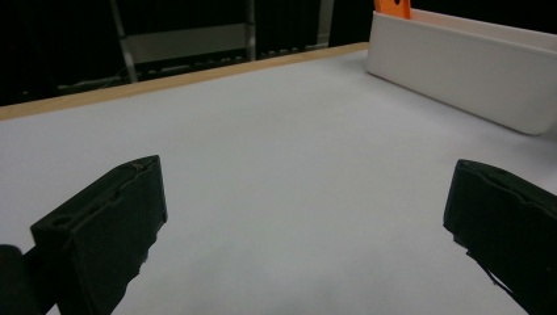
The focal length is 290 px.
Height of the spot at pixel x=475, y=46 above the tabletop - 8.4 cm
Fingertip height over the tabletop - 9.7 cm
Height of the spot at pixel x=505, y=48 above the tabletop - 8.9 cm
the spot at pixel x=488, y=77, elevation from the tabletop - 5.4 cm
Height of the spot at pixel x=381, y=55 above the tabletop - 3.9 cm
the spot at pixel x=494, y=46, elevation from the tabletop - 8.9 cm
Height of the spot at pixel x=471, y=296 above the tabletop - 0.0 cm
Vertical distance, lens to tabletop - 17.1 cm
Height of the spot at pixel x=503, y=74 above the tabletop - 6.2 cm
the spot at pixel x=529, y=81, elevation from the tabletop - 6.3 cm
